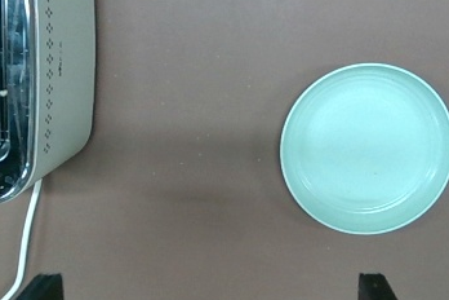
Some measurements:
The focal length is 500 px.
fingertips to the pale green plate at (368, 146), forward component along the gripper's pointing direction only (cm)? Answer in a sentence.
Along the gripper's pointing direction, the pale green plate at (368, 146) lies ahead of the fingertips by 41.7 centimeters.

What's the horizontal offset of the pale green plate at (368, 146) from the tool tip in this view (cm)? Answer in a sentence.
To be in line with the pale green plate at (368, 146), the fingertips should slide 15.4 centimeters to the right.

